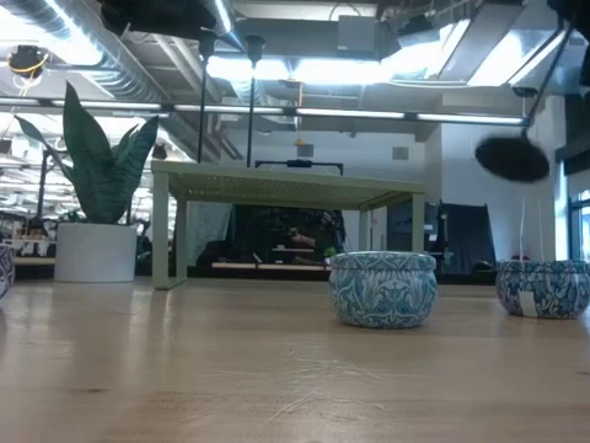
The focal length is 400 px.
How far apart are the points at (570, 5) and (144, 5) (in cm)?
43.4
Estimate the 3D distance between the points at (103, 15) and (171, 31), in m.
0.075
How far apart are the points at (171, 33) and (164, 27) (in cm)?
0.9
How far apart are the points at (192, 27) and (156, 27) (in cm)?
3.8
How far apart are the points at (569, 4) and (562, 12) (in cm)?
1.1
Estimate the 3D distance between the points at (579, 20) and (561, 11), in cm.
2.1
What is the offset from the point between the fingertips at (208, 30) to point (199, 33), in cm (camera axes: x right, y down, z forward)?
-1.5, -0.3, 1.5
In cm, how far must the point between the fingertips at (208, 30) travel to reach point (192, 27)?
2.5
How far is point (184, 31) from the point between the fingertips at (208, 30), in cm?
3.0
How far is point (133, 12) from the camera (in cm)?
43.1
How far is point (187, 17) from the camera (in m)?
0.401
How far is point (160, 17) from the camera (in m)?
0.439
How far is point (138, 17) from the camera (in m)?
0.430
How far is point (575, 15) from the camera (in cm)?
42.4
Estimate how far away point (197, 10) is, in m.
0.406
